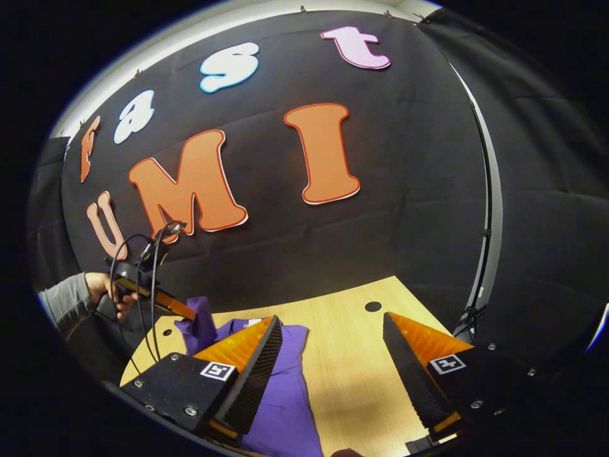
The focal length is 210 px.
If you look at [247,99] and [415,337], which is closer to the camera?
[415,337]

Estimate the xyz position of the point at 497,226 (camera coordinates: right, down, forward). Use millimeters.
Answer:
(738, -16, 518)

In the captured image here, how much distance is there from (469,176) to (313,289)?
71.0 centimetres

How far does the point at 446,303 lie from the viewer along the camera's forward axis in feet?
2.265

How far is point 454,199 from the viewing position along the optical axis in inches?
20.73

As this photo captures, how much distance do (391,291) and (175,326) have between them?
35.27 inches

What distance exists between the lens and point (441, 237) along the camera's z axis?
1.937ft

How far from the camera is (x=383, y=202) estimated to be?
0.568 metres

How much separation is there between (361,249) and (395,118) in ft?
1.573

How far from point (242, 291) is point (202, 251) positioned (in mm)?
220

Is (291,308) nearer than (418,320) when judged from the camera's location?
No

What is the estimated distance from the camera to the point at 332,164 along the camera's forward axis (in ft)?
1.653

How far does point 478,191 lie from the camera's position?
1.614ft

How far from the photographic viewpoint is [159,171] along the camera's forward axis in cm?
44.4

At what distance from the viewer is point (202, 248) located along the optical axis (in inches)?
22.21

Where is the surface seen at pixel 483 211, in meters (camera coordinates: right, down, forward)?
(0.628, -0.079, 0.510)

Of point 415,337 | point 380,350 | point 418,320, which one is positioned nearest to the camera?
point 415,337
